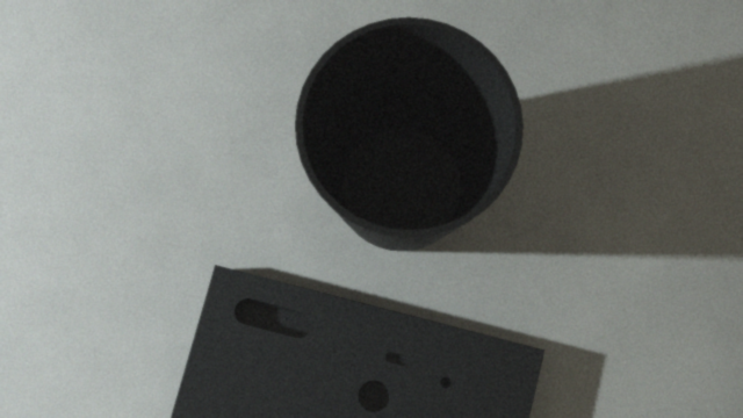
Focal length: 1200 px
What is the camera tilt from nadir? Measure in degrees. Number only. 12
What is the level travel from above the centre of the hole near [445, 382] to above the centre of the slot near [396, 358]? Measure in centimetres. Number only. 2.5
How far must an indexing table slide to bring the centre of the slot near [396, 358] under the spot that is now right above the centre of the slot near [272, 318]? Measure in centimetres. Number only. 6.0
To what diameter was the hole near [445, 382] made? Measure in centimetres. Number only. 0.5
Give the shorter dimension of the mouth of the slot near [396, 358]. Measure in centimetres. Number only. 0.5
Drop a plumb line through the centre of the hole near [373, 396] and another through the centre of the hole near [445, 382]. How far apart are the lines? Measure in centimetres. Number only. 3.3
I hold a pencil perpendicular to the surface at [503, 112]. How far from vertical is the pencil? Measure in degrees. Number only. 83
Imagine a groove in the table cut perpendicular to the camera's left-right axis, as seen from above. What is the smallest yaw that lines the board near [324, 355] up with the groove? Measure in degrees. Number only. 77
